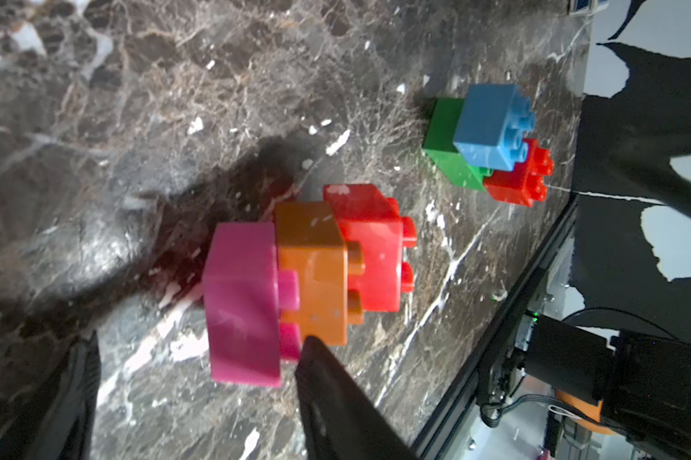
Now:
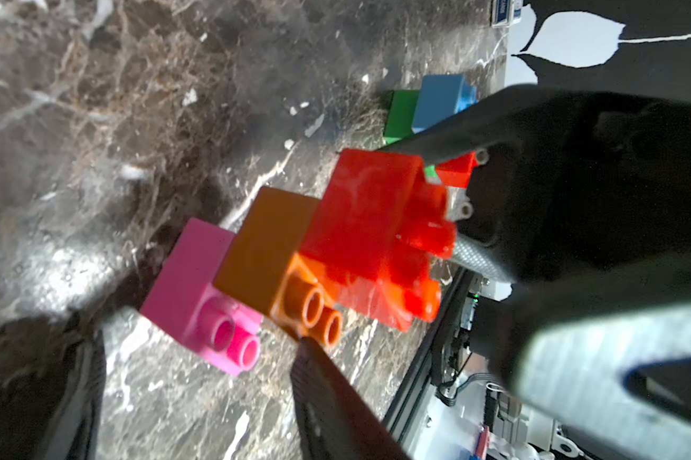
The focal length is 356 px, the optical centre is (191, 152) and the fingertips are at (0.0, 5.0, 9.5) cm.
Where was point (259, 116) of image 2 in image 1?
[273, 138]
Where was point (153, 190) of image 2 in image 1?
[156, 219]
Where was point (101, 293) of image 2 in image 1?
[103, 316]
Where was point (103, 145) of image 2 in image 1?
[104, 179]
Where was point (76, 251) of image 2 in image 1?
[78, 279]
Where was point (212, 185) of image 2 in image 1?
[220, 211]
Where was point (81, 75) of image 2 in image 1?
[81, 115]
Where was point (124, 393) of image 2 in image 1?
[127, 409]
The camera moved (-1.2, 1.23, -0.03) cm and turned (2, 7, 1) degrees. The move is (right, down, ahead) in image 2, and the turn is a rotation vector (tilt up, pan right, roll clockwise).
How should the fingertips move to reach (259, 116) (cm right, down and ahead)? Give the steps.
Same point in image 1: (273, 138)
Lens distortion: small
Corrected for the turn = (273, 138) rotated by (-2, -7, -1) degrees = (228, 150)
Parallax in y = 150 - 116 = 34 px
Pixels from centre = 150 - 152 = -2 px
Depth = (focal length * move down - pixels from centre * move ahead) / parallax = (356 * 1.23 - (-2) * (-0.03)) / 34 = (437.88 - 0.06) / 34 = 437.82 / 34 = 12.9 cm
Right of the camera = (x - centre x) * depth / focal length = (259 - 191) * 12.9 / 356 = 2.5 cm
Down from the camera = (y - centre y) * depth / focal length = (116 - 152) * 12.9 / 356 = -1.3 cm
From the fingertips = (right, down, depth) - fingertips = (2.5, -1.3, 12.9) - (0.0, 5.0, 9.5) = (2.5, -6.3, 3.4) cm
Between the fingers? no
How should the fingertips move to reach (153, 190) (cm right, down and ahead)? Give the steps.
Same point in image 1: (156, 219)
Lens distortion: small
Corrected for the turn = (156, 219) rotated by (-2, -7, -1) degrees = (112, 234)
Parallax in y = 234 - 190 = 44 px
Pixels from centre = 234 - 152 = 82 px
Depth = (focal length * move down - pixels from centre * move ahead) / parallax = (356 * 1.23 - 82 * (-0.03)) / 44 = (437.88 - (-2.46)) / 44 = 440.34 / 44 = 10.0 cm
Right of the camera = (x - centre x) * depth / focal length = (153 - 191) * 10.0 / 356 = -1.1 cm
Down from the camera = (y - centre y) * depth / focal length = (190 - 152) * 10.0 / 356 = 1.1 cm
From the fingertips = (right, down, depth) - fingertips = (-1.1, 1.1, 10.0) - (0.0, 5.0, 9.5) = (-1.1, -3.9, 0.5) cm
Between the fingers? no
